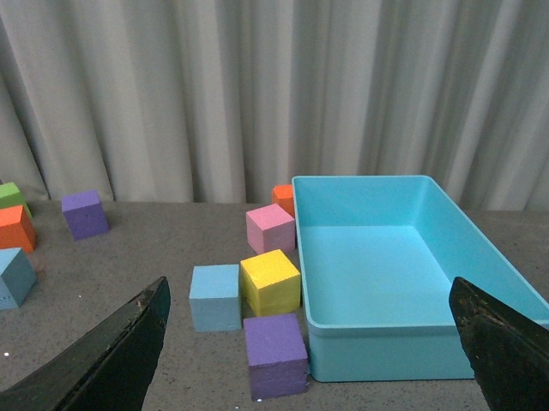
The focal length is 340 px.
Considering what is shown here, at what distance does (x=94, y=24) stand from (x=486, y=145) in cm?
75.5

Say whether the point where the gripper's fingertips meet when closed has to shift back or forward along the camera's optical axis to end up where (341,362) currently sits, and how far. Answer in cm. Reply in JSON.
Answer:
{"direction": "forward", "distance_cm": 24.8}

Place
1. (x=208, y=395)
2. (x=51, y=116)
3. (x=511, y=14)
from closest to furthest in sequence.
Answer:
(x=208, y=395) < (x=511, y=14) < (x=51, y=116)

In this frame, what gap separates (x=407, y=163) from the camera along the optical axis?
68.7 cm

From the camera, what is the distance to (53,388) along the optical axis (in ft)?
0.20

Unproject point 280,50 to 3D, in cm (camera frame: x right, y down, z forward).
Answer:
(0.9, -27.7, 59.3)

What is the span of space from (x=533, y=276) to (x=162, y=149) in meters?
0.67

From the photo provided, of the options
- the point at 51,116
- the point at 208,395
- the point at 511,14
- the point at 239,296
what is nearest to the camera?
the point at 208,395

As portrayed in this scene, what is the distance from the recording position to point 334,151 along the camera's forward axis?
27.73 inches

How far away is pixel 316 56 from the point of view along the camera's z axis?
629 millimetres

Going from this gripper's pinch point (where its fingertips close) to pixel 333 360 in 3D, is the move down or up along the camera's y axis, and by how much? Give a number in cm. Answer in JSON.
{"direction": "down", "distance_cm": 13.0}

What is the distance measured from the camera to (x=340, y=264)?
543mm

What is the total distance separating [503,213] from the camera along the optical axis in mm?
686

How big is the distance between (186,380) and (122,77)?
502mm

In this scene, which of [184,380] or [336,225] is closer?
[184,380]

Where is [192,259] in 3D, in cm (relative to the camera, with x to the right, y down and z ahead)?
(-13.5, 8.2, 55.8)

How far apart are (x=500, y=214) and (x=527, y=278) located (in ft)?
0.66

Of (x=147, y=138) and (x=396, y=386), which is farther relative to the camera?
(x=147, y=138)

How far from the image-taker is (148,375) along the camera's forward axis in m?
0.09

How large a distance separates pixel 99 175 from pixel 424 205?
63.2cm

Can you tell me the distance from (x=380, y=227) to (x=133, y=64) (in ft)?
1.70

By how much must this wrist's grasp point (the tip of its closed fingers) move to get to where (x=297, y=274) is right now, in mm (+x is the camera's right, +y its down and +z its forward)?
(20, 60, 334)

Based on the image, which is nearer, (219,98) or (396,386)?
(396,386)

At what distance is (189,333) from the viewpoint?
43.4 centimetres

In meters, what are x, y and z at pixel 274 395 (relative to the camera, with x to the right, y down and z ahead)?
(-0.001, 0.195, 0.355)

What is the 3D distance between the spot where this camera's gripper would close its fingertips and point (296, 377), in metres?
0.29

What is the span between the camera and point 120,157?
0.69 m
